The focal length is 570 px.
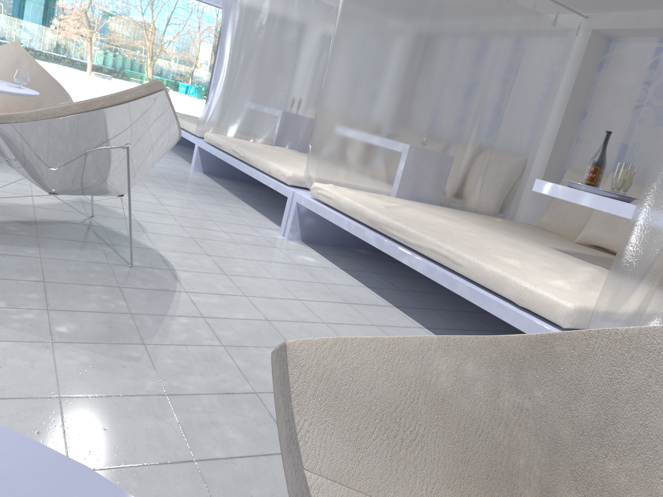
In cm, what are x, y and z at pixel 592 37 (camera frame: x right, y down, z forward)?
(193, -156, 424)

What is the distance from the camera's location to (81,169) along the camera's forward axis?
90.4 inches

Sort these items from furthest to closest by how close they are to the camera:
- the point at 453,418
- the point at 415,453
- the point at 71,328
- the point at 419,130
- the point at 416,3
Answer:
the point at 419,130 → the point at 416,3 → the point at 71,328 → the point at 453,418 → the point at 415,453

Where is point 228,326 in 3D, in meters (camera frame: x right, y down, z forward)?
(-0.36, 0.27, 2.01)

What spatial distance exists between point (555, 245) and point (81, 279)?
2602mm

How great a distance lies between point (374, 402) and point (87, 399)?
858mm

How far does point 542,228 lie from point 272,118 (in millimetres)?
2827

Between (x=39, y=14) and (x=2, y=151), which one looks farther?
(x=39, y=14)

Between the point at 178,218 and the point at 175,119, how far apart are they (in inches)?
42.8

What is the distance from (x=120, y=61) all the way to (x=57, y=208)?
6.97 meters

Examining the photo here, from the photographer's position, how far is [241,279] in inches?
101

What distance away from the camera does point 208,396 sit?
1.52m

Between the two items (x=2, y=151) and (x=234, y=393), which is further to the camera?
(x=2, y=151)

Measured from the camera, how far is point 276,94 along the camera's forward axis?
564 cm

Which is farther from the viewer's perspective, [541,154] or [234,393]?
[541,154]

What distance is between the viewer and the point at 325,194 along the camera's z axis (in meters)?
3.28

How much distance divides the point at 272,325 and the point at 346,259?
1397 millimetres

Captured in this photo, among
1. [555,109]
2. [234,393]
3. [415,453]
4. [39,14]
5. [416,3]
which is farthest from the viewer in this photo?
[39,14]

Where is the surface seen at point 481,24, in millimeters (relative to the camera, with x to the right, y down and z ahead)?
(1003, -1502, 3843)

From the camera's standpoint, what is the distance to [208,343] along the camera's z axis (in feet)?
6.00

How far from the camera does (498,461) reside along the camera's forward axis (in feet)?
2.78

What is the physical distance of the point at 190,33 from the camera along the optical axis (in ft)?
30.9

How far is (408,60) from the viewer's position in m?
3.67
